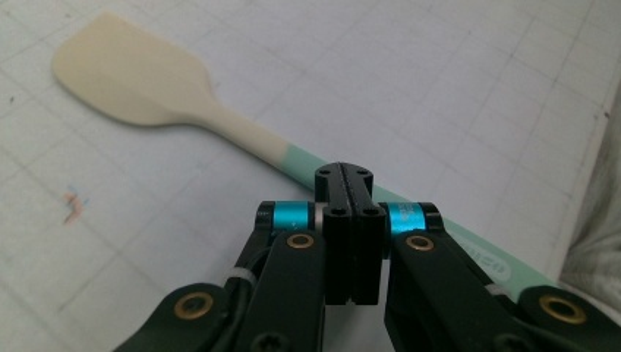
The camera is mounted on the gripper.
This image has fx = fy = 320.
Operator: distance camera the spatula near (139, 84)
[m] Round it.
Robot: 0.13 meters
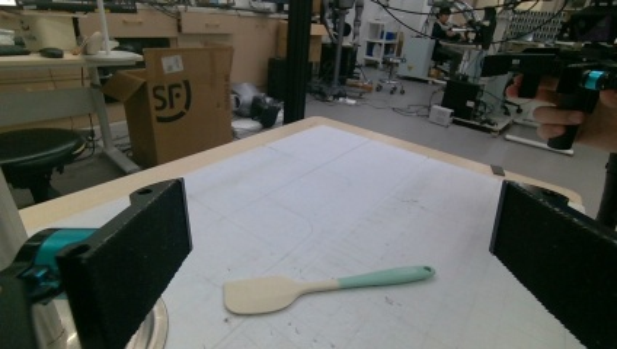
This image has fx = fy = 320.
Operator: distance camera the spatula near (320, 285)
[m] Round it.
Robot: 0.30 meters
